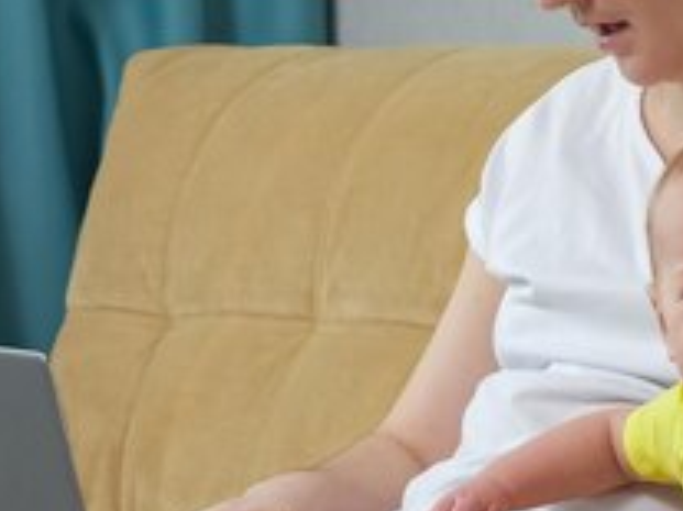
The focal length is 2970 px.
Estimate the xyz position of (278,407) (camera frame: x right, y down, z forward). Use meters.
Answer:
(-0.05, 0.13, 2.50)

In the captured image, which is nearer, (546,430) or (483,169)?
(546,430)

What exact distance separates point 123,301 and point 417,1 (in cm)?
73

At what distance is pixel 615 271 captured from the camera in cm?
188

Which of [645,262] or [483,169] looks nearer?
[645,262]

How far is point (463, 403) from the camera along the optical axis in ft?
6.80

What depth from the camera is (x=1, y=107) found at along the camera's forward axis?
3.38 meters

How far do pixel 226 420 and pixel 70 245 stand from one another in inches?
36.4

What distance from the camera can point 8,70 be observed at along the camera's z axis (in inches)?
133

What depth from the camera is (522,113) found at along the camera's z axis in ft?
7.35

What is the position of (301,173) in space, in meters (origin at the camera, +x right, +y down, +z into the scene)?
(-0.03, -0.07, 2.60)

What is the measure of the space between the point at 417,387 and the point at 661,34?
0.36 m

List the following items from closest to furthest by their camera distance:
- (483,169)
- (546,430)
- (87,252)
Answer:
(546,430)
(483,169)
(87,252)

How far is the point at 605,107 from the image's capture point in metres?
2.00

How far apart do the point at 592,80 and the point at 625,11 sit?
182 millimetres

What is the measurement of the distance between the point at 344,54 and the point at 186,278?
25 centimetres

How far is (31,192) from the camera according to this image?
3389 millimetres

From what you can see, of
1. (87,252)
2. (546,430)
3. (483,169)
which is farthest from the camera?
(87,252)

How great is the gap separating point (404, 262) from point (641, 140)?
532 mm

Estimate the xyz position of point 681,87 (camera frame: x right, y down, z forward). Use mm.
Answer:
(221, -110, 1927)

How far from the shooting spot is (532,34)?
10.3 ft

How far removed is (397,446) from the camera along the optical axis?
2059 millimetres
